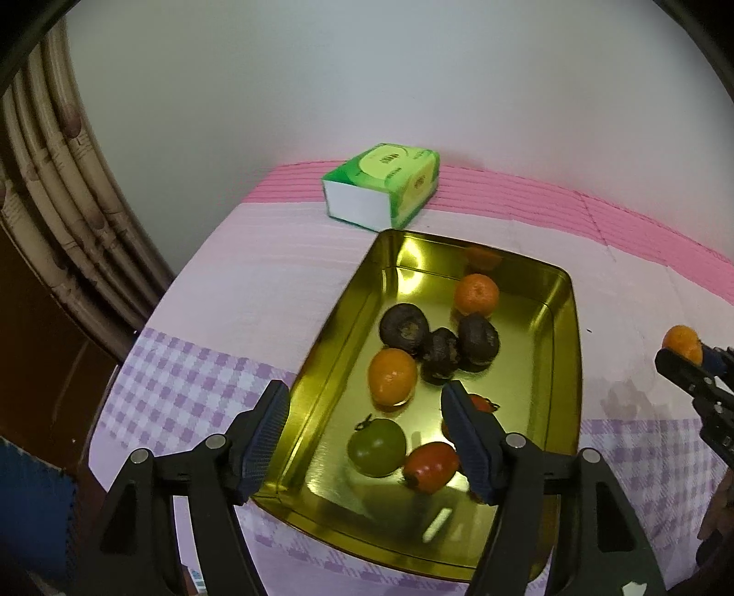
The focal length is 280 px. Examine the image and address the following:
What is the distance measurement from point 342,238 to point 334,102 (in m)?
0.273

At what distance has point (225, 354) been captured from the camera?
23.9 centimetres

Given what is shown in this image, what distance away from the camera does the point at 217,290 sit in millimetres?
293

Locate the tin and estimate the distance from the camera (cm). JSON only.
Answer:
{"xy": [561, 367], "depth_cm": 17.8}

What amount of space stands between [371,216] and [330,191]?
6.0cm

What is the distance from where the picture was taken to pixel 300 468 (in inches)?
6.89

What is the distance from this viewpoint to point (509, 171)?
0.393 m

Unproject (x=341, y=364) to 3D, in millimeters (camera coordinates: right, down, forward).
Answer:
(-19, 42, 221)

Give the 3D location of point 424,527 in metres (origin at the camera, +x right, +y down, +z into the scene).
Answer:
(0.039, 0.140, 0.142)

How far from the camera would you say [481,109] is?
327 millimetres

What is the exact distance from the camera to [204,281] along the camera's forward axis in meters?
0.306

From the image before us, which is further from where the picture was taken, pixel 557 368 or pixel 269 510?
pixel 557 368

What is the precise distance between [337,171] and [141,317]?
98.3 cm

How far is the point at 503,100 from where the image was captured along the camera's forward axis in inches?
11.84

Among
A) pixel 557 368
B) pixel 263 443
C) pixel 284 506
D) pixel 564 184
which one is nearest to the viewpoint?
pixel 263 443

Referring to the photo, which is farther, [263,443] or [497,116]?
[497,116]

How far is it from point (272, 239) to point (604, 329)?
1.302ft

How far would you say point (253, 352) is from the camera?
237 mm
